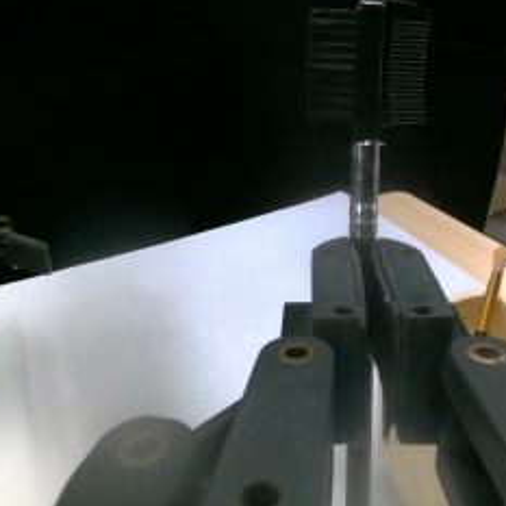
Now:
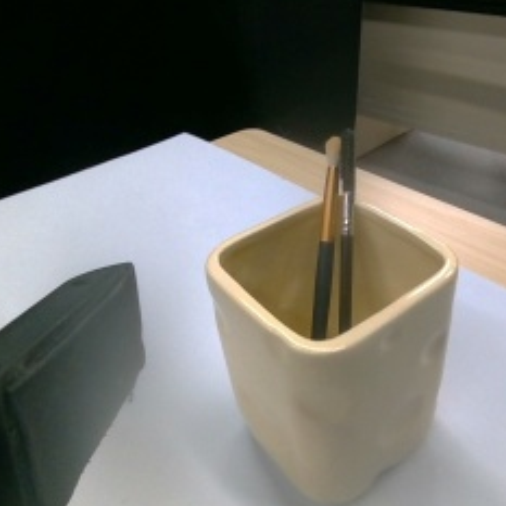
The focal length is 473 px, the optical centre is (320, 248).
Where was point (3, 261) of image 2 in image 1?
[196, 290]
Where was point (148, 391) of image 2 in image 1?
hidden
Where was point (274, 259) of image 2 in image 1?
hidden
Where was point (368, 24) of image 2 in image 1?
out of view
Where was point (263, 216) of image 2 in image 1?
hidden
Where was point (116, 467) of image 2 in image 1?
hidden
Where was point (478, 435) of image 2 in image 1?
out of view
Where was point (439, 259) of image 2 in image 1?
out of view
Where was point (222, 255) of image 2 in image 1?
hidden
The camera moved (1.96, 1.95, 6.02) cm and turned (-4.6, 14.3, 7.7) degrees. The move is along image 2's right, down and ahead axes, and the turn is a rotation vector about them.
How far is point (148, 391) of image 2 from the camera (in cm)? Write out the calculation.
In image 1: hidden, so can't triangulate
Depth: about 27.6 cm
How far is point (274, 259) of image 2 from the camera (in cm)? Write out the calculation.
In image 1: hidden, so can't triangulate
Depth: about 22.0 cm
